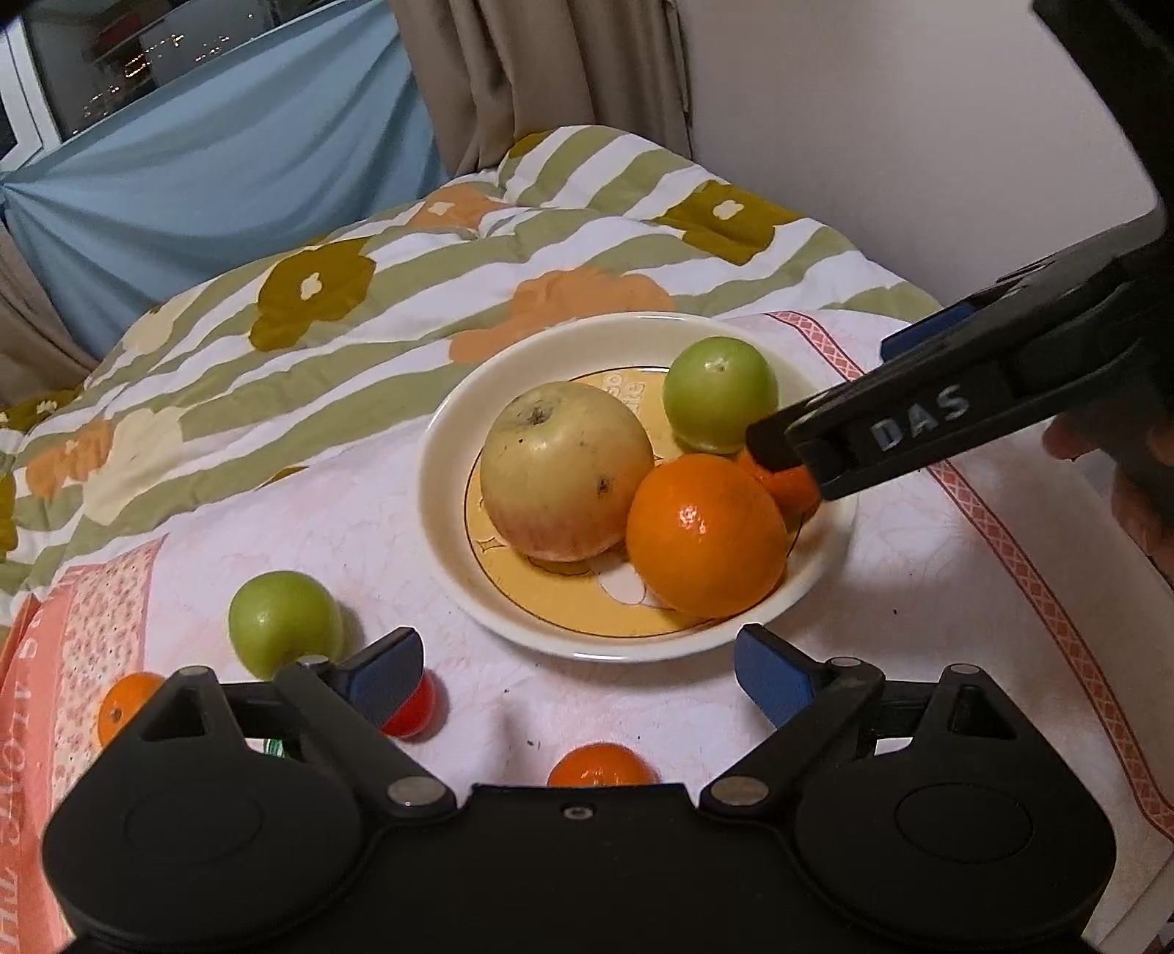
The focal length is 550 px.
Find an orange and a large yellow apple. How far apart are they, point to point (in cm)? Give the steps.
Orange: at (706, 534), depth ≈ 17.9 cm
Large yellow apple: at (569, 455), depth ≈ 19.6 cm
Difference across the image ≈ 5.4 cm
Depth difference = 19.6 − 17.9 = 1.7 cm
Distance = √(difference across the image² + depth difference²) = √(5.4² + 1.7²) = 5.7 cm
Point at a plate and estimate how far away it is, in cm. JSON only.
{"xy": [596, 610], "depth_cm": 22.1}
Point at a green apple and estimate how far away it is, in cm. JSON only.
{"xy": [719, 385], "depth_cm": 22.7}
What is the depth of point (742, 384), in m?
0.225
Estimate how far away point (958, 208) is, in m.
0.610
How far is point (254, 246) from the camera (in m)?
1.127
